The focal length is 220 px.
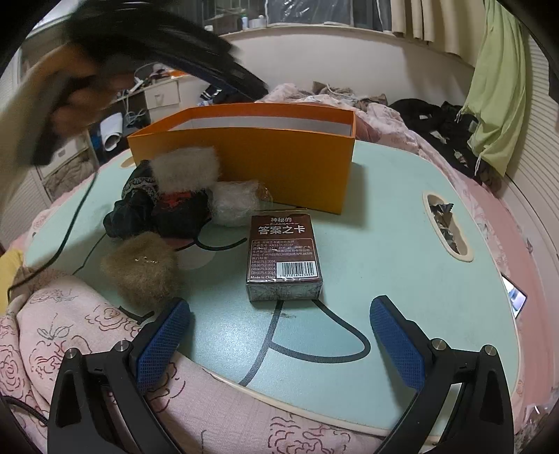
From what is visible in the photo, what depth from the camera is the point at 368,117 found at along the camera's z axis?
1.790ft

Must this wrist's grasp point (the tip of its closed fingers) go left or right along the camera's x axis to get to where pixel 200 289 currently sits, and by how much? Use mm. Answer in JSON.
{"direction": "left", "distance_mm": 51}

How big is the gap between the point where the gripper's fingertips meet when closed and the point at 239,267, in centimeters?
3.4

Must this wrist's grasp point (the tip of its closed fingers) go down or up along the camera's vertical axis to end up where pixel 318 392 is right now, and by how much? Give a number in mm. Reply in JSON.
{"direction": "down", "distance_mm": 40}

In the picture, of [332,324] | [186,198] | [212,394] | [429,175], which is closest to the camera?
[212,394]

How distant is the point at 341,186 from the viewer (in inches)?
6.33

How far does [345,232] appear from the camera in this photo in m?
0.165

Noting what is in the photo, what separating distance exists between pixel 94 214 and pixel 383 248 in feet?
1.025

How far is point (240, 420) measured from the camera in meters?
0.063

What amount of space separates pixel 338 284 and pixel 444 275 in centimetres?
9.1

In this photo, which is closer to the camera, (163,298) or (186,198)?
(163,298)

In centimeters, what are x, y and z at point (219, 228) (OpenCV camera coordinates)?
(-4.7, -0.5, 16.9)

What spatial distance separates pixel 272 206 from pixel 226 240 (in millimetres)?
50

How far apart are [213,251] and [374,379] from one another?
13.3cm

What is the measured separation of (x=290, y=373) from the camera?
9.3 cm

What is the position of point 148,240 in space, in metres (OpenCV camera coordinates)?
(-0.084, 0.003, 0.122)

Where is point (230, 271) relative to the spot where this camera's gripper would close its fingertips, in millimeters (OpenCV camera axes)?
(-33, -13, 10)

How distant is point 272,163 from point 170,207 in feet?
0.280

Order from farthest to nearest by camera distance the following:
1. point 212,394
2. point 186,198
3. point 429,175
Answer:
point 429,175 → point 186,198 → point 212,394

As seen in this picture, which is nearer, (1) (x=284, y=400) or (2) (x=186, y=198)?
(1) (x=284, y=400)

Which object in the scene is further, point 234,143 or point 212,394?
point 234,143

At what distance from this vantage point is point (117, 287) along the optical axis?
107 millimetres

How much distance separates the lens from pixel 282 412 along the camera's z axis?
0.071 meters

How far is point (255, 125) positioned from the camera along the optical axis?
262mm

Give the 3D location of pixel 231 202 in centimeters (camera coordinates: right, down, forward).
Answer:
(-3.4, -2.4, 15.3)

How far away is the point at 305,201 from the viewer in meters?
0.180

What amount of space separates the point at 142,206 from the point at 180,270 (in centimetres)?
6.4
